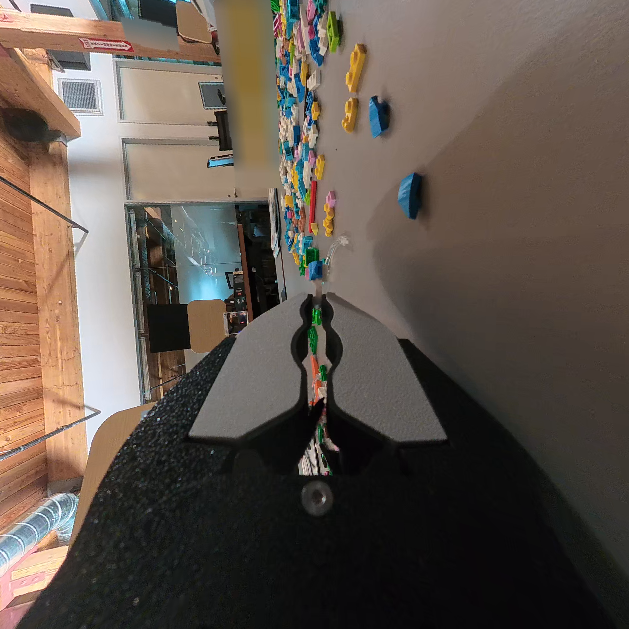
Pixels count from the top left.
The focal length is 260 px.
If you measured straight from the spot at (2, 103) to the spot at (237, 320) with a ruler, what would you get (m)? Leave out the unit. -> 4.18
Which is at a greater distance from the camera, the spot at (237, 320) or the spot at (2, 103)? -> spot at (2, 103)
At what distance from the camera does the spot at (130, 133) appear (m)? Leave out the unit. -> 3.82
